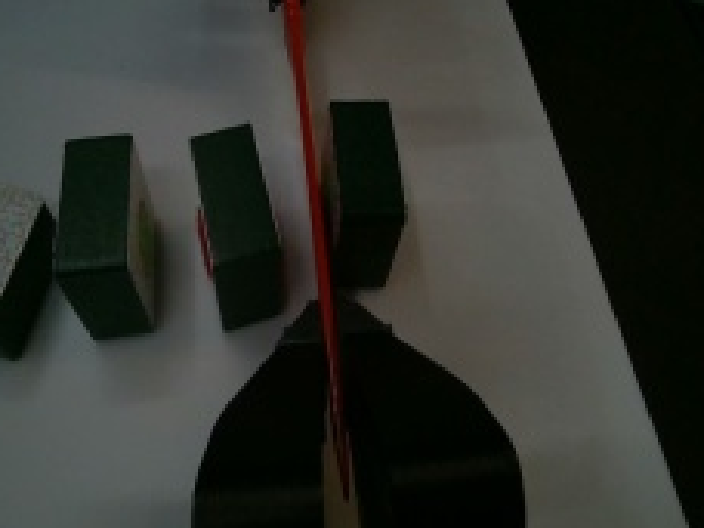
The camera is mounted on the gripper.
depth at the dark block at column 242, row 239 = 129 mm
the dark block at column 242, row 239 width estimate = 19 mm
